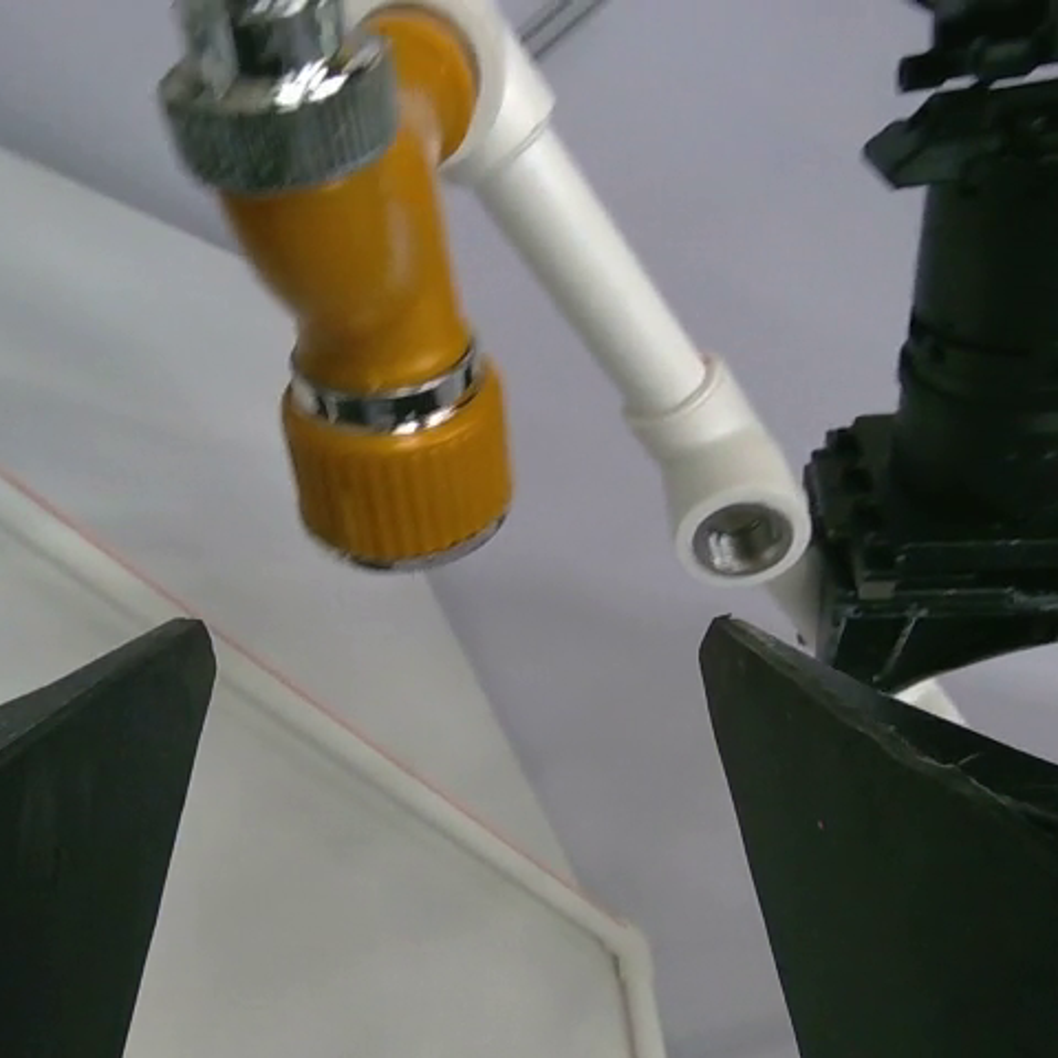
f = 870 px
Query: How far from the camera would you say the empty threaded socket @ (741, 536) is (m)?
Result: approximately 0.258 metres
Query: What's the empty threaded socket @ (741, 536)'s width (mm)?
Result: approximately 28 millimetres
